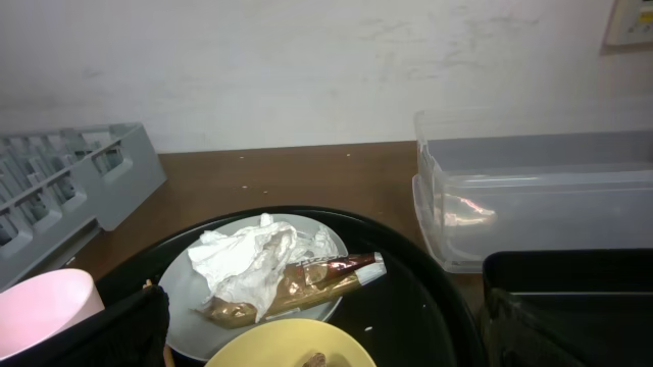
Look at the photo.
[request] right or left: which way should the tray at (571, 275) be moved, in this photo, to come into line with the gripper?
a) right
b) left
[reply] b
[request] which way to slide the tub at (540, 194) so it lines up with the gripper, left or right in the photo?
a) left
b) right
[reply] a
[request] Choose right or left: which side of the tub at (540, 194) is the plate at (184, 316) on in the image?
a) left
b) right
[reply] a
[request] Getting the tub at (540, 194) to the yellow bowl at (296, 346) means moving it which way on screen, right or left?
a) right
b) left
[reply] b
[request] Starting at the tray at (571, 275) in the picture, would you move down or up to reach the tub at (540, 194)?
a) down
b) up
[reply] b
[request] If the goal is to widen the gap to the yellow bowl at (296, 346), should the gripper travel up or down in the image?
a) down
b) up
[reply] b
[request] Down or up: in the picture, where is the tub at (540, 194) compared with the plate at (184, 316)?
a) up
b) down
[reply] a
